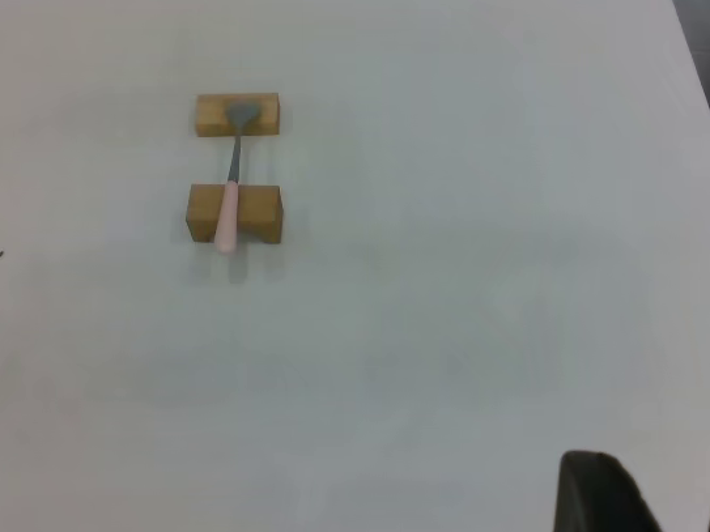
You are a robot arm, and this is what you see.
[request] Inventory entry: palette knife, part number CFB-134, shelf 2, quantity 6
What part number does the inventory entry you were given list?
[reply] CFB-134
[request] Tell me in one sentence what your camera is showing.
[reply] A small tool with a pink handle and a grey metal head rests across two brown blocks on a pale surface, with a dark shape at the bottom right edge.
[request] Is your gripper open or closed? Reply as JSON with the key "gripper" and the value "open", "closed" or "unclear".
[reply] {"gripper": "unclear"}
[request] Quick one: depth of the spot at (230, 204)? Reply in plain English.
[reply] The depth of the spot at (230, 204) is 51.0 centimeters.
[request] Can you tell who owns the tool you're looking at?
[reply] No, the photo can't show that.
